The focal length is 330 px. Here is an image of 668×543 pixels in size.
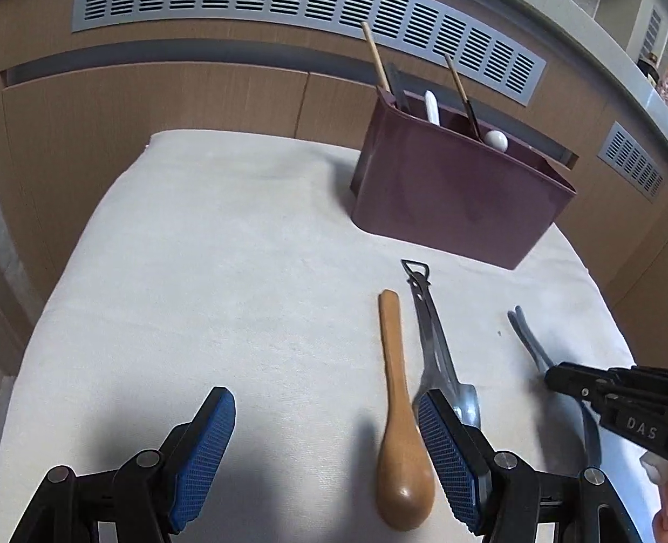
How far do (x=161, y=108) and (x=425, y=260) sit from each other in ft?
1.133

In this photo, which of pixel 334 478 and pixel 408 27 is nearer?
pixel 334 478

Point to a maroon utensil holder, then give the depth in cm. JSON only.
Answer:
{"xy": [459, 198], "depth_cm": 24.4}

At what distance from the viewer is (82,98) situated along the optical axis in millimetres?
286

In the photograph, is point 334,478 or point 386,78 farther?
point 386,78

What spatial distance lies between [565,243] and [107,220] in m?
0.525

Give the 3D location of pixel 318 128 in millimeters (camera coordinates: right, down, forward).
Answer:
(-18, -177, 383)

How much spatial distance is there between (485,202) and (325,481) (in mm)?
229

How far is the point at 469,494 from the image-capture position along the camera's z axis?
63 mm

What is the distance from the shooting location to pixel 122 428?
117 mm

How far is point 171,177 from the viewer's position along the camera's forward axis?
0.875 feet

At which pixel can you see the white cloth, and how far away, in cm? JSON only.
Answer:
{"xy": [216, 290], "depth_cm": 19.0}

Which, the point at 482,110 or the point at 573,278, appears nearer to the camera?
the point at 573,278

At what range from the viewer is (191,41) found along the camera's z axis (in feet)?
0.932

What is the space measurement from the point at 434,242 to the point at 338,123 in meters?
0.204

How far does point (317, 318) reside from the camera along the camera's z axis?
194 millimetres

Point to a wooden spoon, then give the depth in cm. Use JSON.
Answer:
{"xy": [402, 435], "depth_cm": 14.6}

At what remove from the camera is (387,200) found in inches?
9.85

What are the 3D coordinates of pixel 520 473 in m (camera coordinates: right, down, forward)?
(0.048, 0.049, 0.062)

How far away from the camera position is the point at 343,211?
0.937ft
